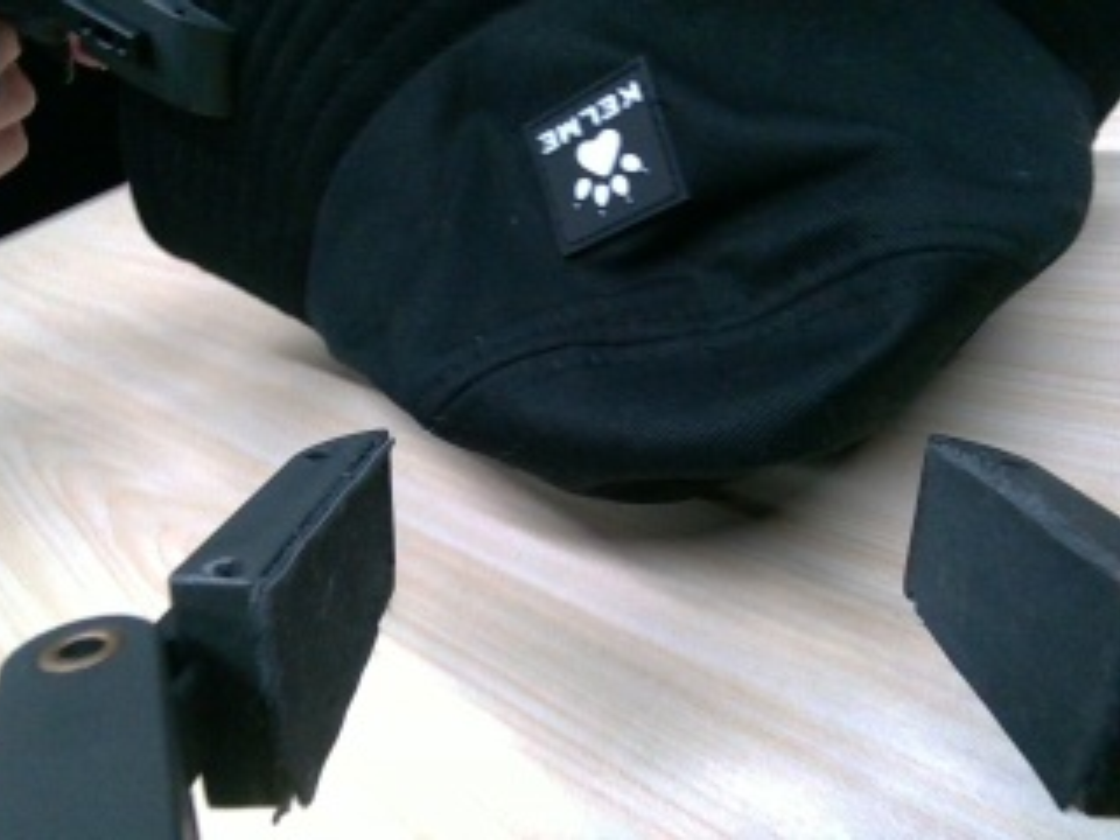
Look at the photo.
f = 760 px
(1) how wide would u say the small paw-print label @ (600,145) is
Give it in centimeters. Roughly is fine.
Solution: 3 centimeters.
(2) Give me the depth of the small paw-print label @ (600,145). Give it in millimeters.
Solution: 153 millimeters.
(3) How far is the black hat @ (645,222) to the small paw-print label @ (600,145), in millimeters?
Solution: 19 millimeters.
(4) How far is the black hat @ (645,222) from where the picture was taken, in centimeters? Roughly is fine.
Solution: 15 centimeters.
